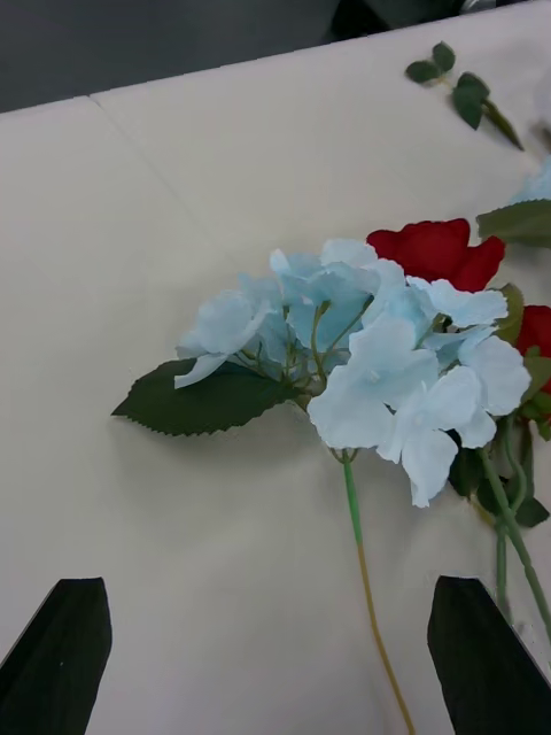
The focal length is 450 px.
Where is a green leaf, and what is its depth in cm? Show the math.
Location: (230, 394)
Edges: (123, 402), (295, 389)
Size in the image = √((295 − 123)² + (402 − 389)²) = 172 px
Real size ≈ 8.7 cm
Distance = focal length × real size ÷ size in the image = 450 × 8.7 ÷ 172 = 22.8 cm
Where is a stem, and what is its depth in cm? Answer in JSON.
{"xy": [349, 478], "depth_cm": 26.8}
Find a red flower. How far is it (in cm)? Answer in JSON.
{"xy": [429, 250], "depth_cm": 26.4}
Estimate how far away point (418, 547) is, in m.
0.265
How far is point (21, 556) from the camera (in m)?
0.203
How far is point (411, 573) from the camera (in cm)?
25.7
